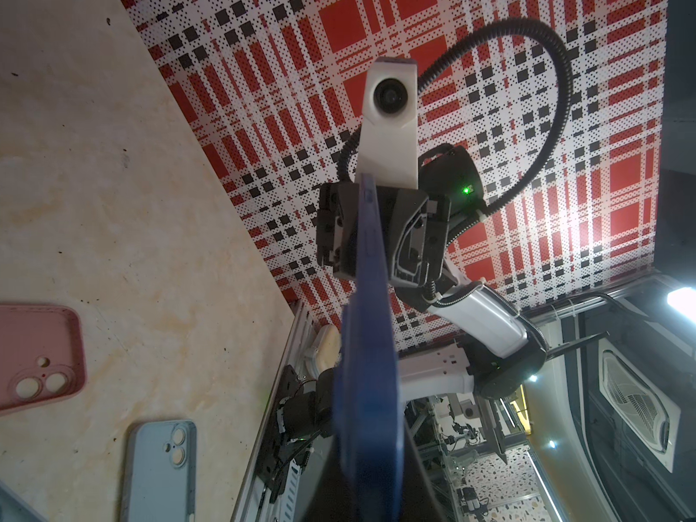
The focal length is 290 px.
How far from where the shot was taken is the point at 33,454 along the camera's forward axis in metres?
0.238

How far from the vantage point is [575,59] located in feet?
1.798

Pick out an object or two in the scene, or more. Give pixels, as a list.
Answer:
- blue case (367,361)

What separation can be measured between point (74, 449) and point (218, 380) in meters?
0.176

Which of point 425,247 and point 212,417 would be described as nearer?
point 425,247

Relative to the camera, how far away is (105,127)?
15.45 inches

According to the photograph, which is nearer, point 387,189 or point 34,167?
point 387,189

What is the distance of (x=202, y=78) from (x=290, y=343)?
1.746ft

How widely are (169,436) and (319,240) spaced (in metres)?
0.270

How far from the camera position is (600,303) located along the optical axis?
75.3 centimetres

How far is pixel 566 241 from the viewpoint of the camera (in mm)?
707

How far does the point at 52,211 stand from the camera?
304 millimetres

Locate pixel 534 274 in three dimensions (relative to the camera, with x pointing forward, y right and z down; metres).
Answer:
(0.748, 0.500, 0.034)

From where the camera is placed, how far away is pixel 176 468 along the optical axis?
1.086ft

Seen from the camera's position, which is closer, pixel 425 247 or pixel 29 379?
pixel 425 247

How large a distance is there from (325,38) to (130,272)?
0.499 meters

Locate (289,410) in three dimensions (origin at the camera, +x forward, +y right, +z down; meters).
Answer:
(0.513, -0.096, 0.238)

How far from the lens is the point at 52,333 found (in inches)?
10.70
